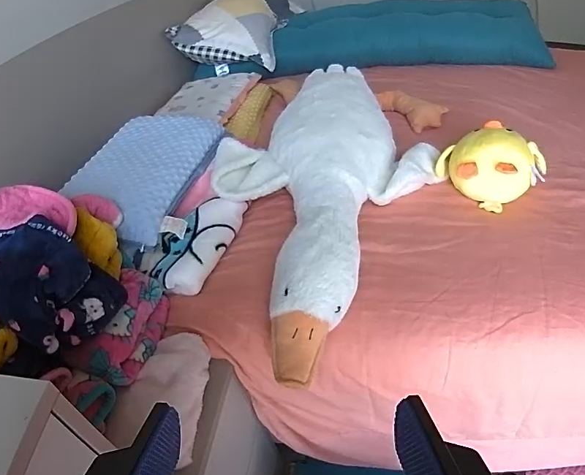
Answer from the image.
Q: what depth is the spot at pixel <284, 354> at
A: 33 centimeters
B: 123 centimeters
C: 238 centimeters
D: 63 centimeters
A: D
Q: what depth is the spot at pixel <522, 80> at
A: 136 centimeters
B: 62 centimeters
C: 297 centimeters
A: A
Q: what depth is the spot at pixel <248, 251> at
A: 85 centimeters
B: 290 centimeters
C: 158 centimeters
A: A
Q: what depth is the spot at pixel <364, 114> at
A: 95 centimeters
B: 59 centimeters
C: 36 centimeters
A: A
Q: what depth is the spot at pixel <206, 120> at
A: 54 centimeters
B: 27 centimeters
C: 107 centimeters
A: C
